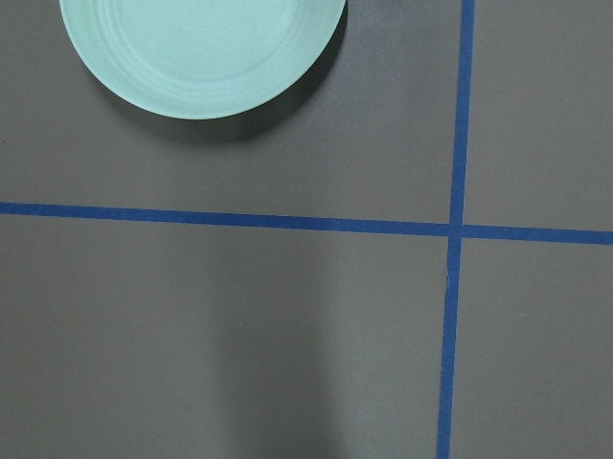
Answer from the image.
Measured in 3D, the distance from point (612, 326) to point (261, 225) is 11 inches.
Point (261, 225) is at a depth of 14 inches.
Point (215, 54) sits 14 inches from the camera.
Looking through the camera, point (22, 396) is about 15 inches away.
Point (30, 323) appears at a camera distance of 15 inches.
